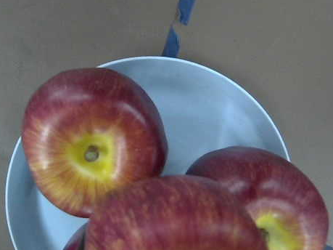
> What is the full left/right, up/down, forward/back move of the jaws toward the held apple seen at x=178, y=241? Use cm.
right: 0.0, then up: 2.7, then back: 5.1
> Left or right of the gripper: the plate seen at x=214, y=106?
right
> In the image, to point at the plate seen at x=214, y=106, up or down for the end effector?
up
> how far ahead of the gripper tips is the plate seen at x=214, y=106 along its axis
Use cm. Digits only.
6.4
